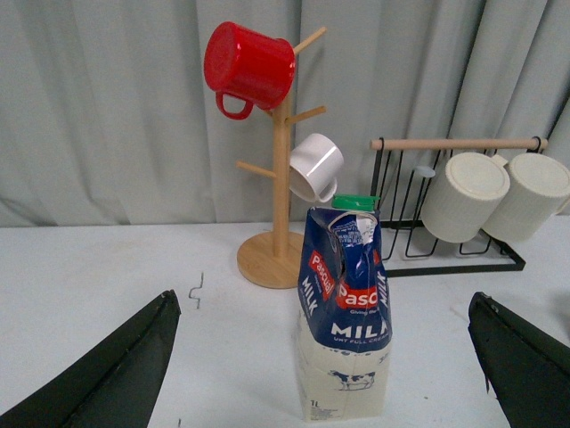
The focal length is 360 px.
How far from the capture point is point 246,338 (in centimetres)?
40.2

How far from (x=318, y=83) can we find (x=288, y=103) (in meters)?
0.09

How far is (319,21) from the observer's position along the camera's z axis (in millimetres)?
417

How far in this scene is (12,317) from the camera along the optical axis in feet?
1.39

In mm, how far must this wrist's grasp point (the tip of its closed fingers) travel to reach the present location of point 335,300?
147

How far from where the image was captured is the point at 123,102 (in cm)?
46.1

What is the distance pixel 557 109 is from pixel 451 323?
367mm

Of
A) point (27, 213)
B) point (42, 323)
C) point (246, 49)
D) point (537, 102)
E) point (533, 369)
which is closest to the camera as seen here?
point (533, 369)

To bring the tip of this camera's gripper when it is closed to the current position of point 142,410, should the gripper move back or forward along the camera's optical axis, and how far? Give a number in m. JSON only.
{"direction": "back", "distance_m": 0.020}

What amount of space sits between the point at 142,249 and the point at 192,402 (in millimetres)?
281

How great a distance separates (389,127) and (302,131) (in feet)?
0.44

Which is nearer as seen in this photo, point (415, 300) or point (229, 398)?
point (229, 398)

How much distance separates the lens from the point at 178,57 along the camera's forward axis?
17.37 inches

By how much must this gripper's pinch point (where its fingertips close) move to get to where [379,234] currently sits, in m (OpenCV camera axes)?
(0.054, -0.011, 0.136)

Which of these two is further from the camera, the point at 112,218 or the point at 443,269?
the point at 112,218

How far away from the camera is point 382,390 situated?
298 millimetres

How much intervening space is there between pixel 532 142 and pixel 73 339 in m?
0.63

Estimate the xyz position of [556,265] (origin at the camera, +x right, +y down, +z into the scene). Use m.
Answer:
(0.407, 0.068, 0.530)

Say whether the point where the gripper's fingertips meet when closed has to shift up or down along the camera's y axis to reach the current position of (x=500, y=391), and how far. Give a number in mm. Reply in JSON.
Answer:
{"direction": "down", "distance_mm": 21}

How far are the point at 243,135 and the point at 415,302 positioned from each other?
321 millimetres

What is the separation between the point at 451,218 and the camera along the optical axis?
439 millimetres

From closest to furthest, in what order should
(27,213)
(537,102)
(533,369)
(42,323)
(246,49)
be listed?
(533,369)
(246,49)
(42,323)
(537,102)
(27,213)

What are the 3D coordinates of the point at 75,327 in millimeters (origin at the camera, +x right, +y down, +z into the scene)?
(-246, 126, 413)

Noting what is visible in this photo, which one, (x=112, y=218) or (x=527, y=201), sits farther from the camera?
(x=112, y=218)

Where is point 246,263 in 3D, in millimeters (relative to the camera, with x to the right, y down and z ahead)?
(-55, 61, 497)

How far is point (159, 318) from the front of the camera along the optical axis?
0.284 feet

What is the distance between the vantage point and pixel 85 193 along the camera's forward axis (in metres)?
0.55
